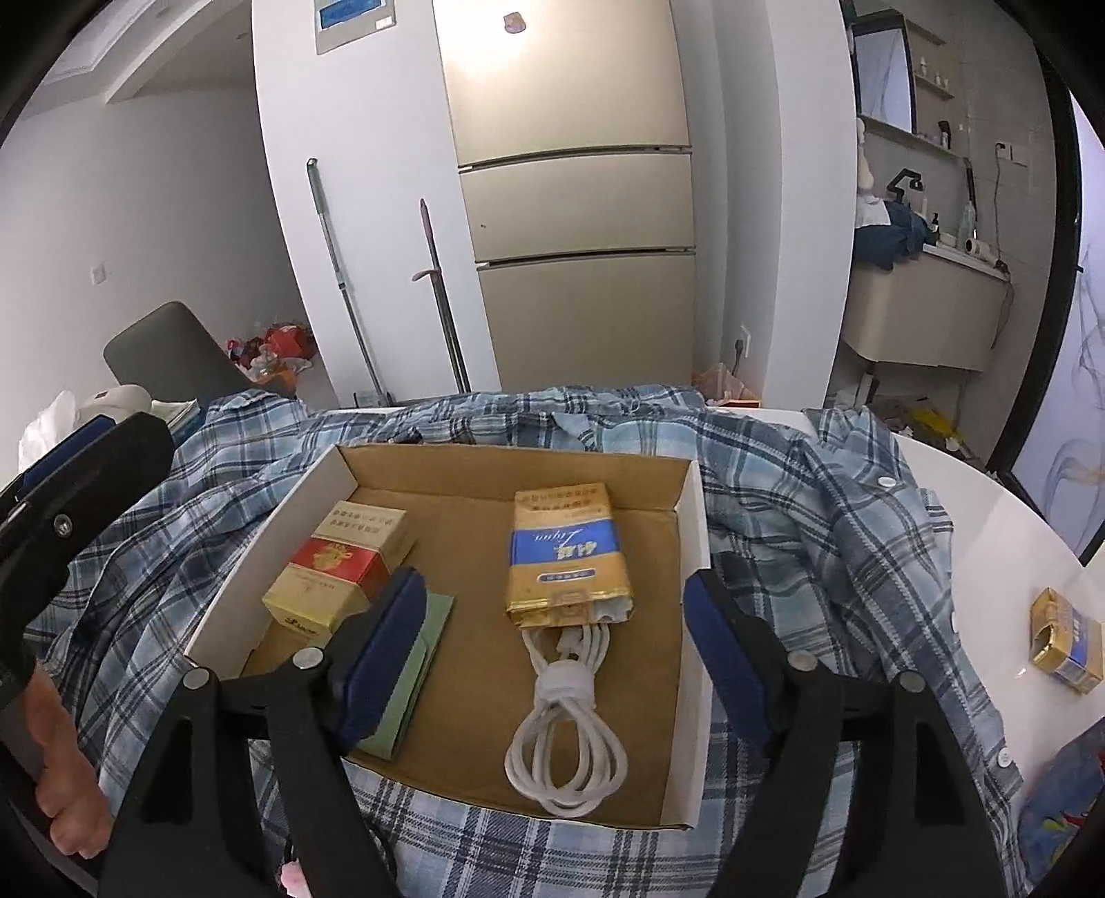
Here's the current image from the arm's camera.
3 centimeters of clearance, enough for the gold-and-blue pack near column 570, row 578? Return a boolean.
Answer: False
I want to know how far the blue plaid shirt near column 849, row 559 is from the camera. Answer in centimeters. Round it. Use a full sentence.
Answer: Measured from the camera, the blue plaid shirt near column 849, row 559 is 16 centimeters away.
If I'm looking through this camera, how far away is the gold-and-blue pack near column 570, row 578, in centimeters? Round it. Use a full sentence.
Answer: In this image, the depth of the gold-and-blue pack near column 570, row 578 is roughly 19 centimeters.
